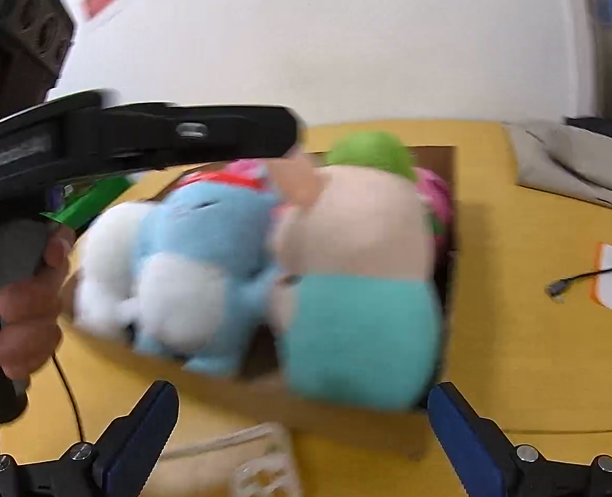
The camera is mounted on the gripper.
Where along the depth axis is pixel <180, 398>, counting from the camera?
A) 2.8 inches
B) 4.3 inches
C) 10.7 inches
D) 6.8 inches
C)
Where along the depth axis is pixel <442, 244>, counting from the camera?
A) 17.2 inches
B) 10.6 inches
B)
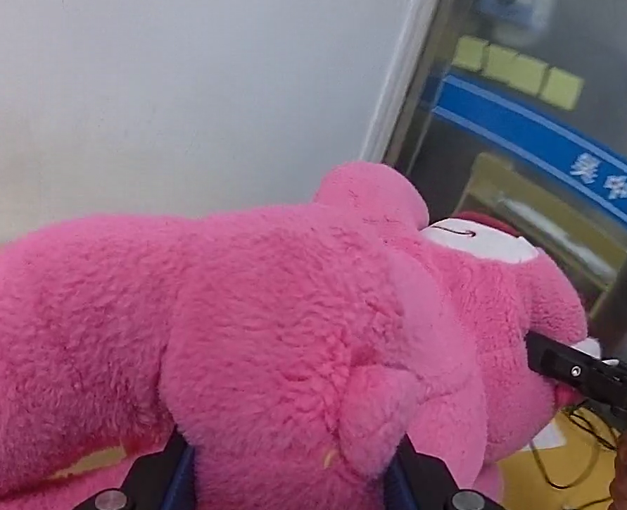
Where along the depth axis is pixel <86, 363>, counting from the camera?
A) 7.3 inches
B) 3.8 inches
B)
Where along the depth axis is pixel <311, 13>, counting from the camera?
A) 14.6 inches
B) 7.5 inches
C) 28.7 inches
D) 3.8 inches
C)
